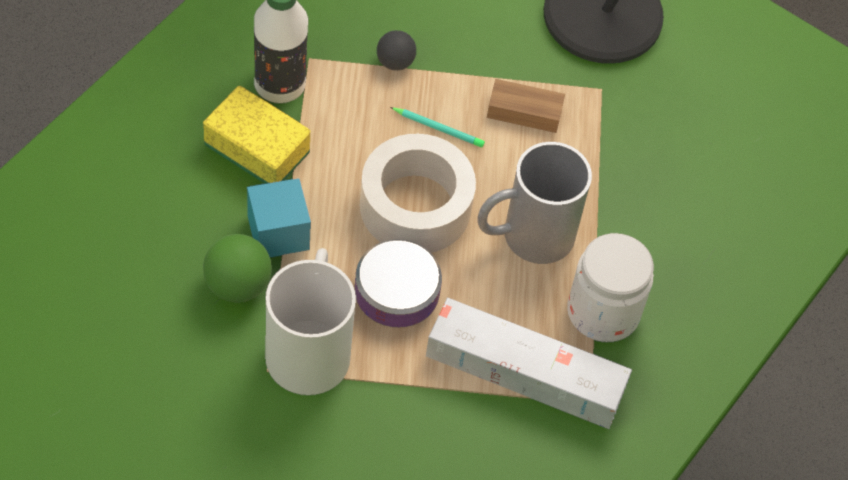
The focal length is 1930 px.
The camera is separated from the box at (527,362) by 6.1 feet.
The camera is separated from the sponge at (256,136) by 6.4 feet.
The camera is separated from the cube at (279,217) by 6.2 feet.
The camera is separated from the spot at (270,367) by 6.1 feet.
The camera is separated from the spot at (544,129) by 6.7 feet.
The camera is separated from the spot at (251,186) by 6.3 feet.
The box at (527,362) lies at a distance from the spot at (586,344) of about 0.3 feet.
